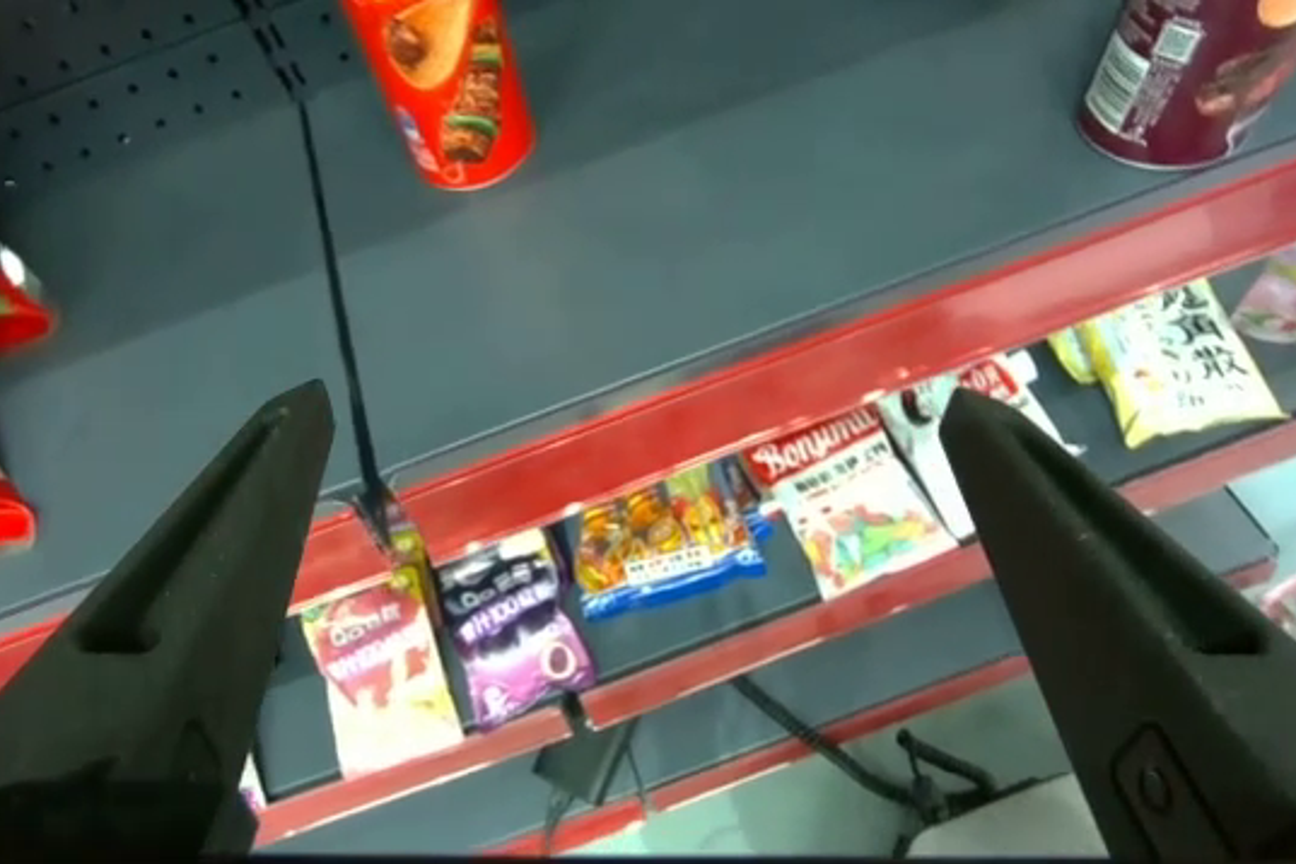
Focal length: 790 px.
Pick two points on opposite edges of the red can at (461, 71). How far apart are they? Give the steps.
Real size: about 6.2 cm
Opposite edges: (390, 104), (511, 50)
Apparent size = sqrt((511 - 390)^2 + (104 - 50)^2) = 133 px
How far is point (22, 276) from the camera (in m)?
0.41
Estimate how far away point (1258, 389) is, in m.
0.68
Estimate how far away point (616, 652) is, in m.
0.68
